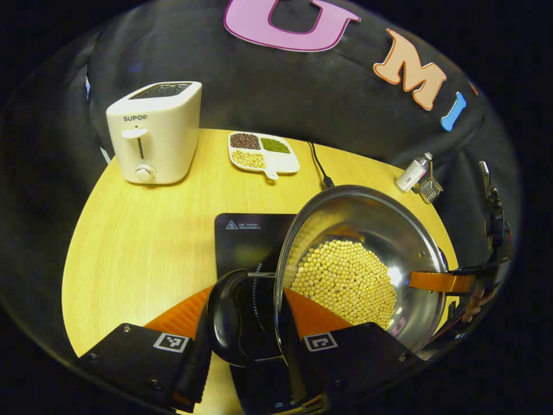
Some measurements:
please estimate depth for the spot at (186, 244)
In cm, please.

About 21.7cm.

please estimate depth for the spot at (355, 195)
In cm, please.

About 19.0cm.

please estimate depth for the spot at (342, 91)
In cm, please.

About 36.6cm.

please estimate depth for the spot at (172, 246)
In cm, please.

About 20.6cm.

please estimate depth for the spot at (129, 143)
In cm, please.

About 17.0cm.

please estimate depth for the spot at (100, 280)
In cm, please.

About 13.2cm.

